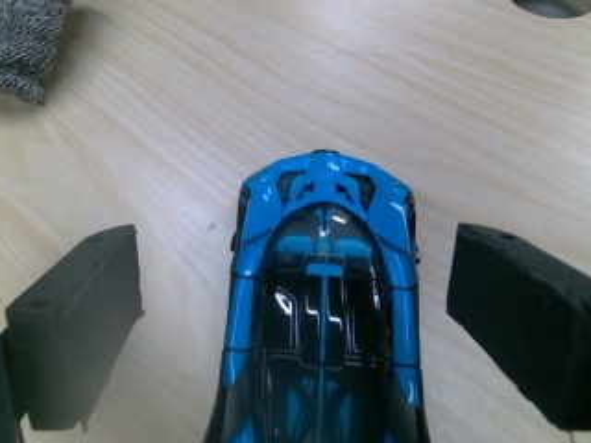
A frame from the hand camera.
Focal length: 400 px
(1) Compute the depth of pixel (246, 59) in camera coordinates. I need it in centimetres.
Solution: The camera is separated from pixel (246, 59) by 22.3 cm.
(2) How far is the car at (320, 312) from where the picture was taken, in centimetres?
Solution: The car at (320, 312) lies at roughly 12.6 cm from the camera.
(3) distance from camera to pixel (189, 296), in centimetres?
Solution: Pixel (189, 296) has a depth from the camera of 16.0 cm.
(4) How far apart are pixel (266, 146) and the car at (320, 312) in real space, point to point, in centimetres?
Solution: Measured in 3D, the distance from pixel (266, 146) to the car at (320, 312) is 9.7 cm.
